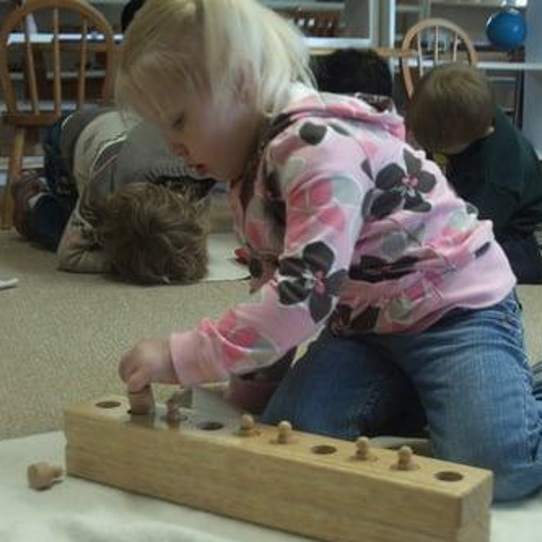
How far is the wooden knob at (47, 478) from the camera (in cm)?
110.1
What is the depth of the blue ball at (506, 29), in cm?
474.2
